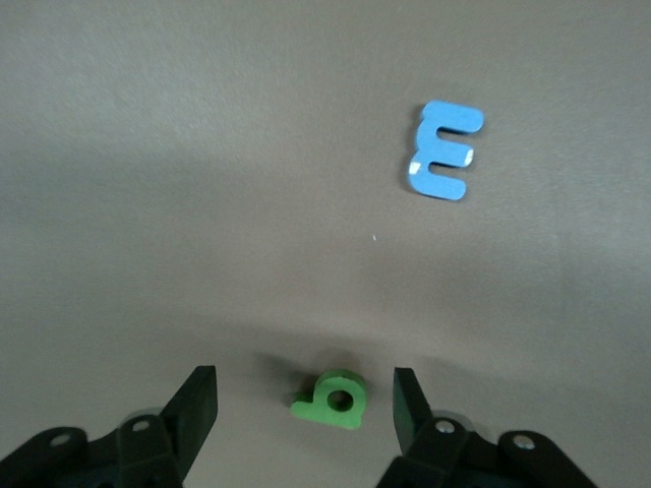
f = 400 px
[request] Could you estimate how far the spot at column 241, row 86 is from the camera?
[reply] 16.5cm
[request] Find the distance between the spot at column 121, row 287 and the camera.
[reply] 18.1cm
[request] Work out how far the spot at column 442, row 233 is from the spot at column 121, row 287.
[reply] 14.8cm
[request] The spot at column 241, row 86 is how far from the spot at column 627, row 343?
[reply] 20.2cm
